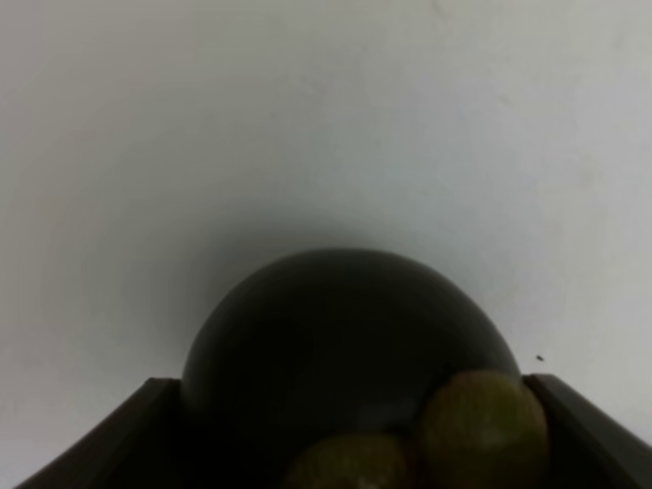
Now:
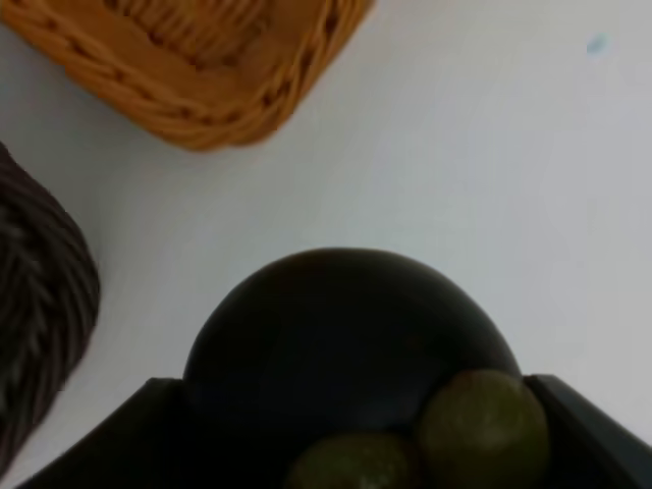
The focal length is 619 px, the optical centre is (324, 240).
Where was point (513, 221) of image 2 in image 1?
out of view
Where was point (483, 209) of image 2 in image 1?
out of view
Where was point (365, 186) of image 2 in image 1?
out of view
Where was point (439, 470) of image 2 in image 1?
on the gripper
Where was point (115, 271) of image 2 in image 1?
out of view
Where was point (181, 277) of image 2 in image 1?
out of view
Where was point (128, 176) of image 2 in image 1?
out of view
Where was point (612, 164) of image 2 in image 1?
out of view
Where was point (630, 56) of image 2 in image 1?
out of view
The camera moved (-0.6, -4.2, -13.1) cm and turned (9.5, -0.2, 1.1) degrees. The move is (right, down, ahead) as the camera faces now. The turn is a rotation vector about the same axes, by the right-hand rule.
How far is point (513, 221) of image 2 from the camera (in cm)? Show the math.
Match in image 1: out of view, so can't triangulate
Depth by eye ~ 24.6 cm
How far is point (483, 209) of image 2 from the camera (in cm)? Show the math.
Match in image 1: out of view, so can't triangulate
Depth by eye ~ 24.6 cm
